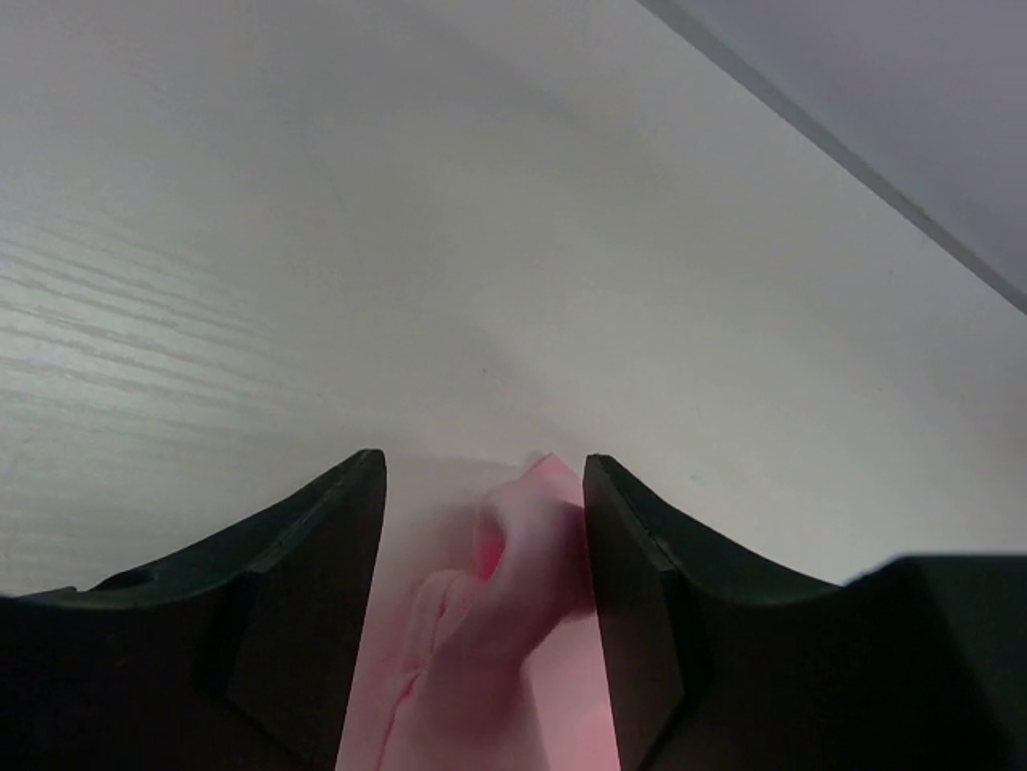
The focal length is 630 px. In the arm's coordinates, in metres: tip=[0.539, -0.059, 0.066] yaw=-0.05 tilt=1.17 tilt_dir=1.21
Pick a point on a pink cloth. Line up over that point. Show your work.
Pink cloth: pixel (458, 705)
Going straight down, the gripper lands at: (406, 475)
Offset right in the image ≈ -0.005 m, after correcting for the viewing angle (in raw pixels, the point is right of the landing spot)
Offset up in the image ≈ -0.052 m
Image right, in the arm's axes = (cos(yaw), sin(yaw)) = (cos(-0.05), sin(-0.05)) = (0.999, -0.050)
Image up, in the arm's axes = (-sin(yaw), cos(yaw)) = (0.050, 0.999)
Move = offset right × image right + offset up × image up = -0.005 × (0.999, -0.050) + (-0.052) × (0.050, 0.999) = (-0.008, -0.052) m
Goal = tip + move = (0.539, -0.059) + (-0.008, -0.052) = (0.531, -0.111) m
Length of the move = √((-0.008)² + (-0.052)²) = 0.053 m
Lined up before the move (within 0.02 m)? 0.053 ≥ 0.02, so no
